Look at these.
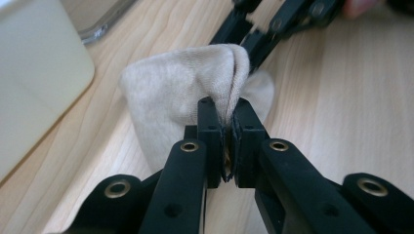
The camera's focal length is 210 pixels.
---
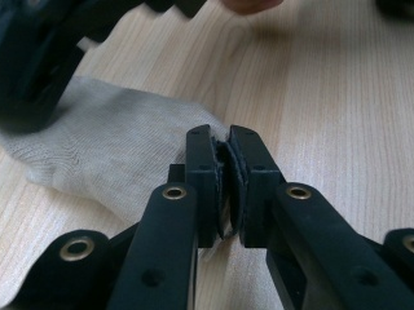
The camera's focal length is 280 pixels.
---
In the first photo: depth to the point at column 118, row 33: 20.3cm
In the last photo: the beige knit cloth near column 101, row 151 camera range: 9.5cm
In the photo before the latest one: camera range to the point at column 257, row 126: 7.8cm
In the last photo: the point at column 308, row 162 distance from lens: 12.9cm
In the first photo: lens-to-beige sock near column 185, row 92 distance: 10.5cm
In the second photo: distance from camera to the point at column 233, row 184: 8.8cm
